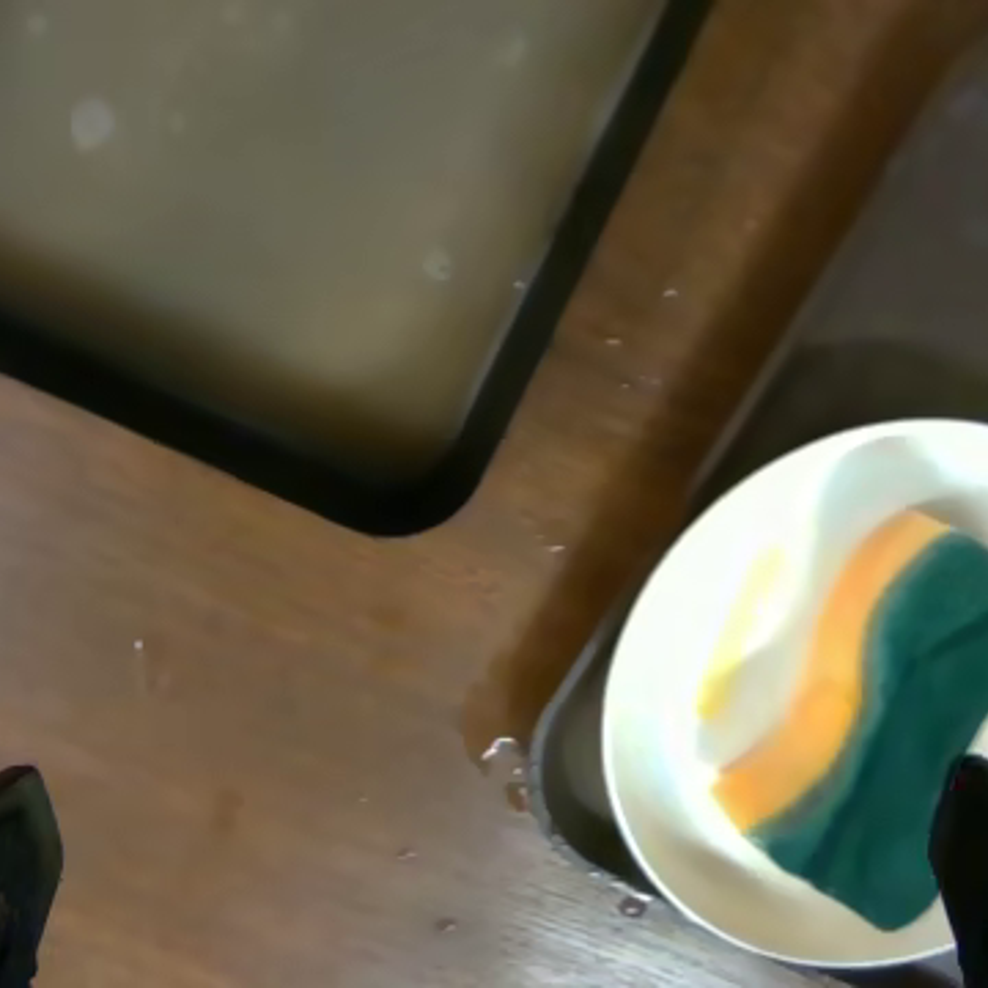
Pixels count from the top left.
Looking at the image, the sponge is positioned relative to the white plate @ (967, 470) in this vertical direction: down.
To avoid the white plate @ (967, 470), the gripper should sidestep left.
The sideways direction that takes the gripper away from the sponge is left.
